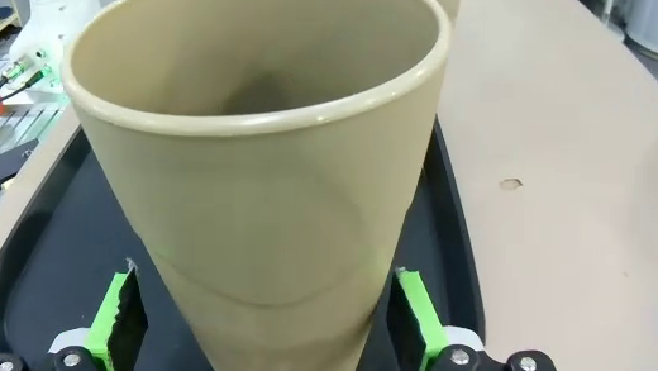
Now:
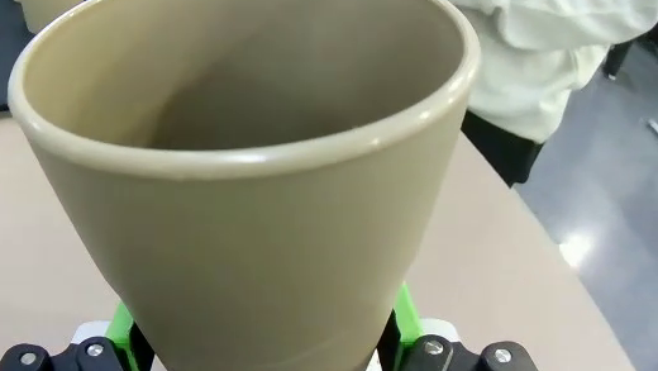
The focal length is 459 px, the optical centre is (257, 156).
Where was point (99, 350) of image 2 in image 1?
on the gripper
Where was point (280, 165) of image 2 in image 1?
moved
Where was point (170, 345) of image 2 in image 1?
on the gripper
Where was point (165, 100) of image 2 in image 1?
moved
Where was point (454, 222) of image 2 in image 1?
out of view
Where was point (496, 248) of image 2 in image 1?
out of view
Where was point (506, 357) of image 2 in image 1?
on the gripper
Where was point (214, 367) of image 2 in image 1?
on the gripper
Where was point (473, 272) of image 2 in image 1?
out of view
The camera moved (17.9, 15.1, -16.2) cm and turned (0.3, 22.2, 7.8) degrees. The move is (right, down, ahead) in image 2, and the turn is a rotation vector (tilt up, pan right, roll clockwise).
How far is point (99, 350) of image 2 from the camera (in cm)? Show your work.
In image 1: it moves with the camera, so can't triangulate
Estimated depth ≈ 9.7 cm
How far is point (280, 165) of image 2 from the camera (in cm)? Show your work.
In image 1: it moved, so can't triangulate
Estimated depth ≈ 5.1 cm
